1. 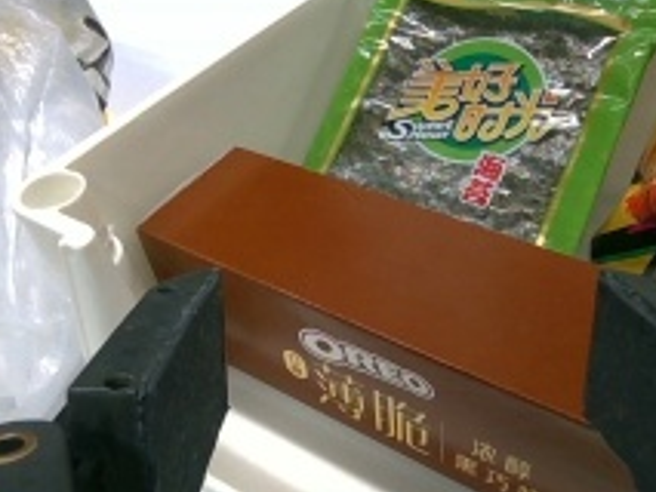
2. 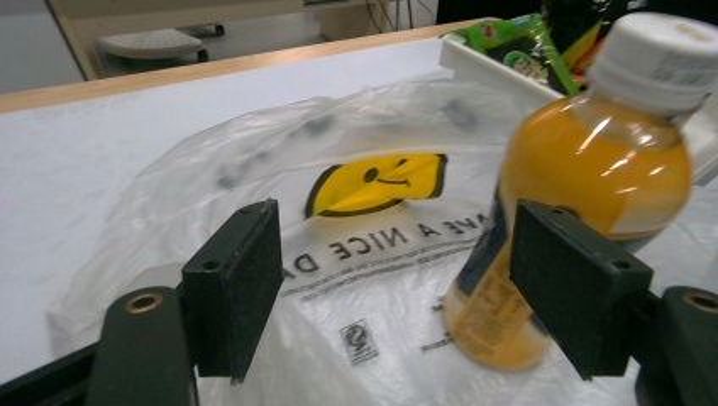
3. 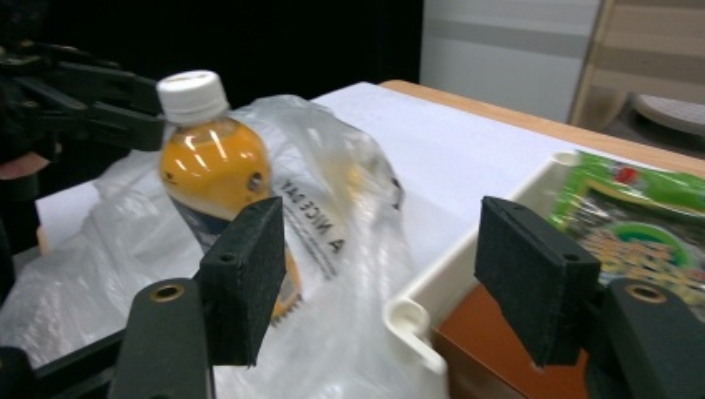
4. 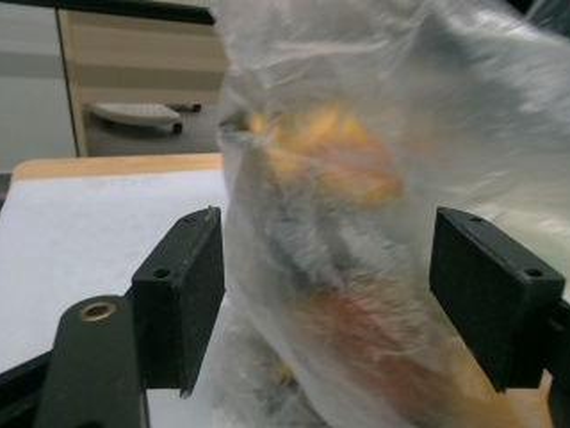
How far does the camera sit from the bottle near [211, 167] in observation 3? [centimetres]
Its depth is about 16.3 centimeters.
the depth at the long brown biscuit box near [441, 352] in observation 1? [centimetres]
The camera is 15.4 centimeters from the long brown biscuit box near [441, 352] in observation 1.
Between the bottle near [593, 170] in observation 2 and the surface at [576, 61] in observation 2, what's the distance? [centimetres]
Around 31.1 centimeters, point to point.
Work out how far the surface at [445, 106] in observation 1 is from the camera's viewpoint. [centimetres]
About 24.1 centimeters from the camera.
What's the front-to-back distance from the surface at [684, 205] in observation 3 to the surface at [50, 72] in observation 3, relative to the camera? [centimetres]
5.2 centimeters.
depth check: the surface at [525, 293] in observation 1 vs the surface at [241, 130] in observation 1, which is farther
My answer is the surface at [241, 130] in observation 1.
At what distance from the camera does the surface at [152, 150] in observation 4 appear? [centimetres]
Depth: 178.6 centimeters.
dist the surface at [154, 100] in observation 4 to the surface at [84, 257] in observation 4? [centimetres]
About 123.8 centimeters.
